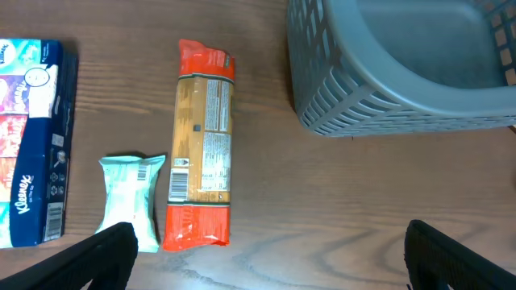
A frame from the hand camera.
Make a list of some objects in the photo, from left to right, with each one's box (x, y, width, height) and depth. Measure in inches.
- blue tissue box: [0, 39, 78, 209]; 13.1 in
- light green tissue packet: [96, 155, 70, 97]; 13.4 in
- orange snack package: [163, 39, 72, 212]; 13.6 in
- gray plastic basket: [287, 0, 229, 137]; 5.5 in

